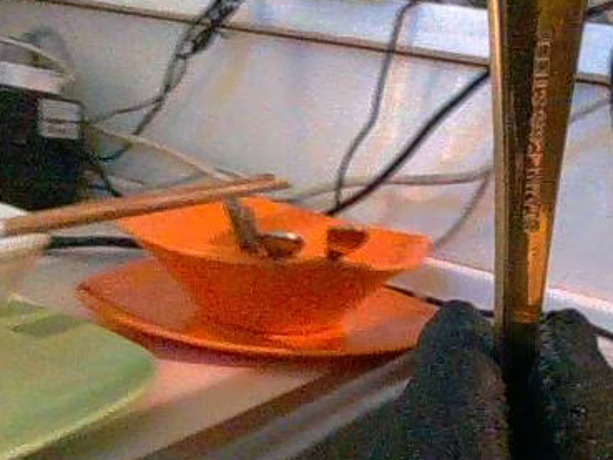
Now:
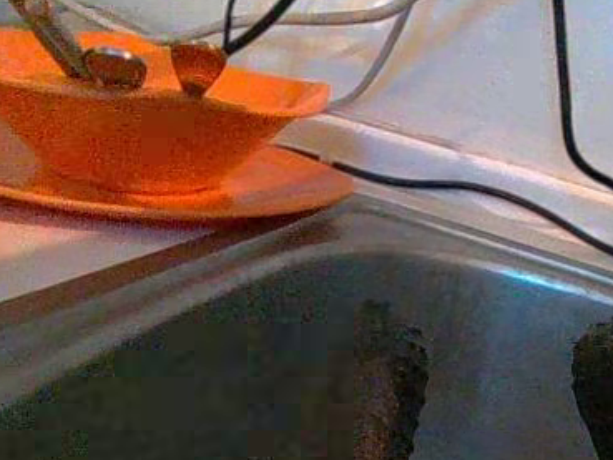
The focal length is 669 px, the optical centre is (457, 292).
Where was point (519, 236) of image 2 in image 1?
hidden
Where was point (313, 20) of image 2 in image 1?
[412, 181]
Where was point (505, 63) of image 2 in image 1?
[576, 209]
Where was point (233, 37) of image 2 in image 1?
[344, 196]
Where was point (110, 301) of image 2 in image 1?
[267, 431]
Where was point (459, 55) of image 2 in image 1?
hidden
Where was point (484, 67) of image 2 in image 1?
[557, 213]
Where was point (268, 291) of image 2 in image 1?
[382, 419]
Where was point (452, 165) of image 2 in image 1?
hidden
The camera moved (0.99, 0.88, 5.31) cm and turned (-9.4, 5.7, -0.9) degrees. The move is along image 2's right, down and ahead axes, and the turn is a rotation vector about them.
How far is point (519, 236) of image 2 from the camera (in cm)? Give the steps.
Match in image 1: hidden, so can't triangulate
Depth by eye: about 43.9 cm
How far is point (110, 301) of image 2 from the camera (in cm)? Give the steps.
Match in image 1: (267, 431)
Lens distortion: small
Without the rotation = (267, 431) rotated by (9.4, -5.7, 0.9) degrees = (196, 318)
Shift in x = 196 - 110 = 86 px
Pixels from centre = 196 - 457 = -261 px
Depth = (focal length * move right - pixels from centre * move ahead) / shift = (669 * 0.99 - (-261) * 5.31) / 86 = (662.31 - (-1385.91)) / 86 = 2048.22 / 86 = 23.8 cm
